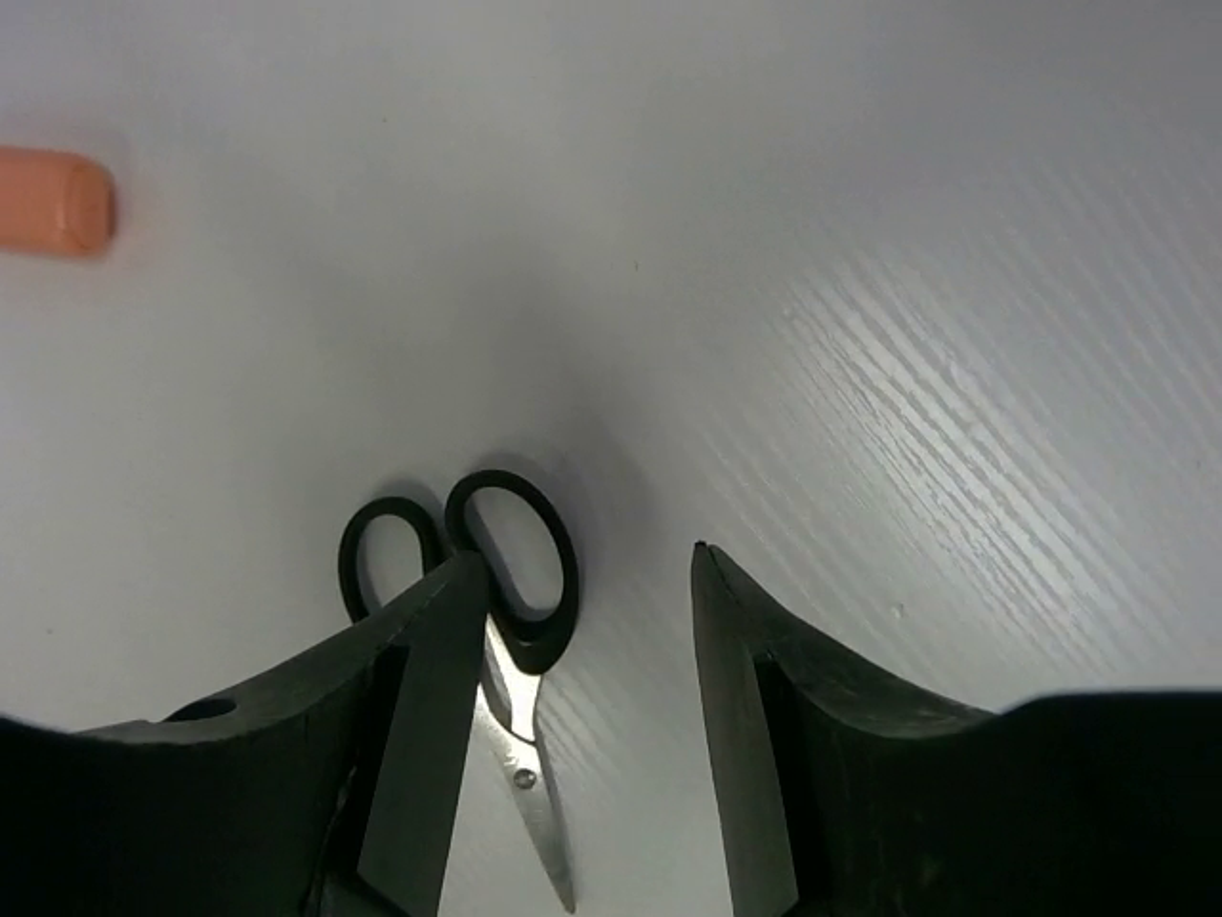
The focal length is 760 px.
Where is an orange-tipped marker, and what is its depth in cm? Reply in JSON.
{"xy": [58, 195], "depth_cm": 16.8}
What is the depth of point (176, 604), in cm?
20.0
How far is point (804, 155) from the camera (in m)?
0.165
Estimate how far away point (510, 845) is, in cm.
19.8
